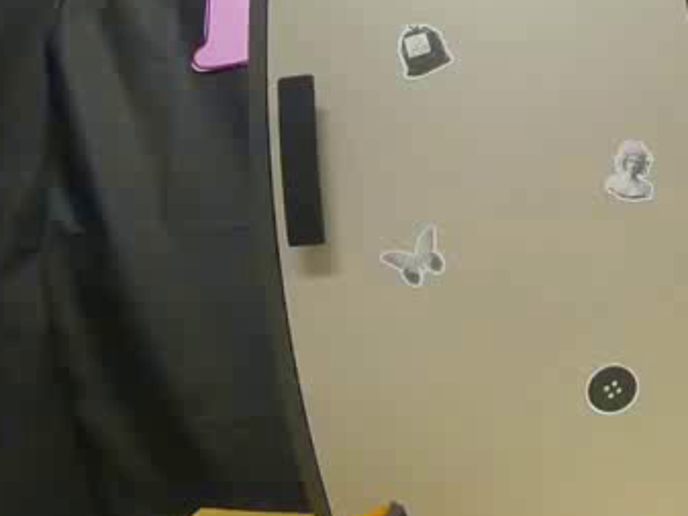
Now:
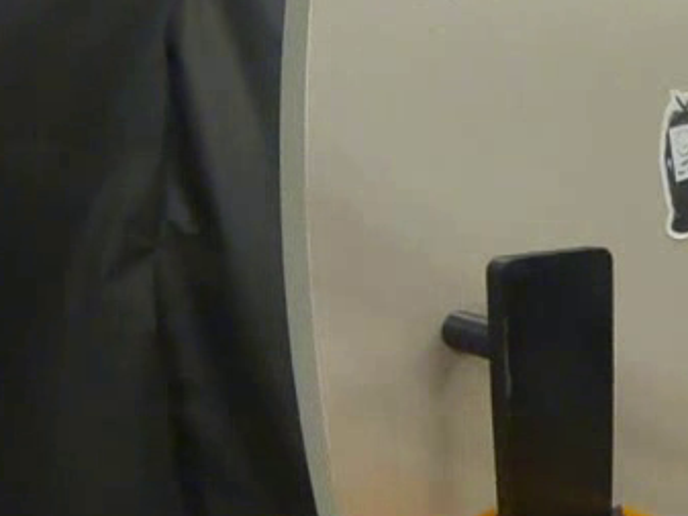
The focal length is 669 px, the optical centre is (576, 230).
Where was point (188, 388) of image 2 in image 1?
[95, 372]
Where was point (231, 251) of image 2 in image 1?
[126, 237]
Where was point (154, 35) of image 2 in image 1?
[46, 46]
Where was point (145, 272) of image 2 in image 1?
[48, 263]
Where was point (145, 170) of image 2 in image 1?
[43, 168]
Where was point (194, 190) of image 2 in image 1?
[89, 184]
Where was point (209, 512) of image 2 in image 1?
[113, 509]
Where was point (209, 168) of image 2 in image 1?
[101, 162]
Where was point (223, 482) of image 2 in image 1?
[123, 477]
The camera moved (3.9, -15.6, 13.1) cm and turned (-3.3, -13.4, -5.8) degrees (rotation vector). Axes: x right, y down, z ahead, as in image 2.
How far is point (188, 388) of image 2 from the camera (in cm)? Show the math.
Same point in image 1: (95, 372)
Lens distortion: too large to triangulate
Estimated depth ≈ 97.1 cm
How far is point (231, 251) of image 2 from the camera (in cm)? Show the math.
Same point in image 1: (126, 237)
Lens distortion: too large to triangulate
Estimated depth ≈ 101.7 cm
